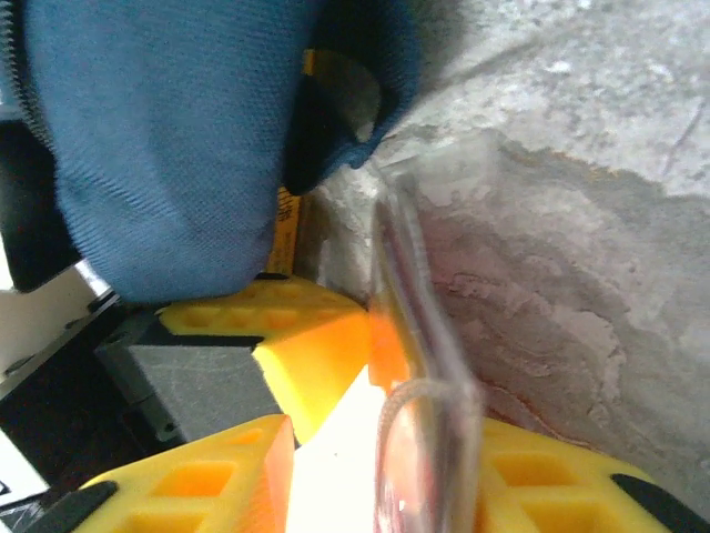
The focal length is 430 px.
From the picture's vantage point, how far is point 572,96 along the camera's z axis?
72 millimetres

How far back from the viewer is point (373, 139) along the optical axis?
0.345 ft

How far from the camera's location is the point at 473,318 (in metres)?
0.10

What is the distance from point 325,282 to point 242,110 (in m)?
0.10

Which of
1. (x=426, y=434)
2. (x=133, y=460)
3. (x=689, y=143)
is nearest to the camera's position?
(x=689, y=143)

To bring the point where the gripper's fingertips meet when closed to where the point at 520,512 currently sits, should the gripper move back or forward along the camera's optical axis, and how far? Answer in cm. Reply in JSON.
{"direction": "back", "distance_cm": 3.8}

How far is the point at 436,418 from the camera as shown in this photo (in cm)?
8.2

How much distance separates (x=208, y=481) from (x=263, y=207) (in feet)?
0.16

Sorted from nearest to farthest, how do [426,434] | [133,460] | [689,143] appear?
[689,143], [426,434], [133,460]

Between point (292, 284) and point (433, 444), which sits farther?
point (292, 284)

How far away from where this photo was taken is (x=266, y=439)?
0.08 m

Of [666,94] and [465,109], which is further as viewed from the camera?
[465,109]

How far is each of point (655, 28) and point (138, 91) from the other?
0.245 feet

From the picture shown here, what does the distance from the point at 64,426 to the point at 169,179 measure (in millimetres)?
82

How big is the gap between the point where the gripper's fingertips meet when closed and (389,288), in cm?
4.2

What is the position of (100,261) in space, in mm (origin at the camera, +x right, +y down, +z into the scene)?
(-53, -1, 89)

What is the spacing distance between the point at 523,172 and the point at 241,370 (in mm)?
81

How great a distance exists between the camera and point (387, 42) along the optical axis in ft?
0.29

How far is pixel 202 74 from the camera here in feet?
0.20

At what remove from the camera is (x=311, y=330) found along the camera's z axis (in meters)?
0.12

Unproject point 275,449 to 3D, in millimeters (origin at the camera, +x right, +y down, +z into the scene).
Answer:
(-15, 33, 78)

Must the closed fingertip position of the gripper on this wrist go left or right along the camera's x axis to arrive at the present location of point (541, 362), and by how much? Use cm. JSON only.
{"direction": "right", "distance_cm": 3.8}

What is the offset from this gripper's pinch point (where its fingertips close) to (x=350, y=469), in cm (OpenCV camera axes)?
(-0.4, 5.2, 9.4)

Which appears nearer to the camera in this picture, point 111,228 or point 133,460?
point 111,228

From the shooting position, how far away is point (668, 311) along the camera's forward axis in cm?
6.9

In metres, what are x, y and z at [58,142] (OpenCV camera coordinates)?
(-0.049, -0.021, 0.071)

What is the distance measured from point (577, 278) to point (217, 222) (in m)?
0.07
